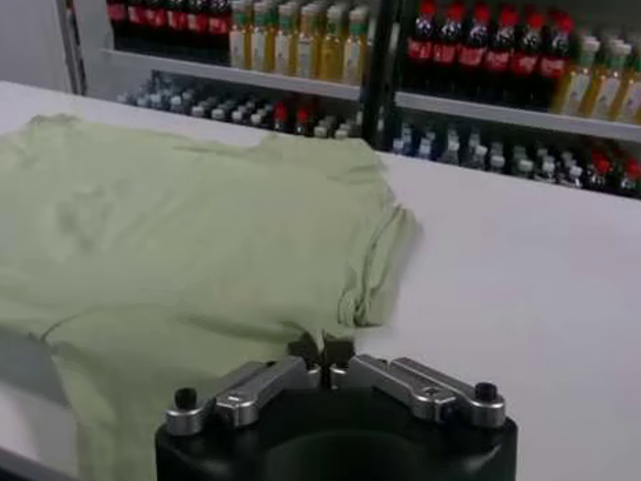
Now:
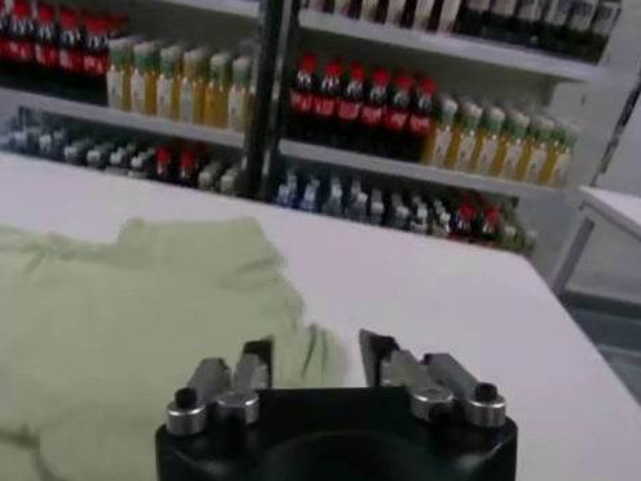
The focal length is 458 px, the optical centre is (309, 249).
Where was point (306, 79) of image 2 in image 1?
[426, 24]
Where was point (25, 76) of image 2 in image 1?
[160, 42]
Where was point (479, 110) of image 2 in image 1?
[626, 47]
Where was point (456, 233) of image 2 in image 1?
[589, 187]
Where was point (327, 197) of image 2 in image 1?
[443, 150]
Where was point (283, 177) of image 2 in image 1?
[397, 130]
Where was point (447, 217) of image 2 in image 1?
[578, 170]
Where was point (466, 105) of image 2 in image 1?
[611, 42]
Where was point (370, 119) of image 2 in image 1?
[494, 64]
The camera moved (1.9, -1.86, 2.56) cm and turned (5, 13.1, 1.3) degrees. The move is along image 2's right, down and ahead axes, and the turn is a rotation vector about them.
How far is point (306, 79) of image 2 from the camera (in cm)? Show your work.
In image 1: (426, 24)
Lens distortion: small
With the camera's turn undone = (426, 24) rotated by (-5, -13.1, -1.3) degrees = (312, 76)
Disparity in x = 312 − 306 = 6 px, too small to triangulate
Depth by eye ≈ 131.7 cm
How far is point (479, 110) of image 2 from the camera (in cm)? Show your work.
In image 1: (626, 47)
Lens distortion: small
With the camera's turn undone = (626, 47) rotated by (-5, -13.1, -1.3) degrees = (480, 108)
Disparity in y = 108 − 110 = -2 px, too small to triangulate
Depth by eye ≈ 132.4 cm
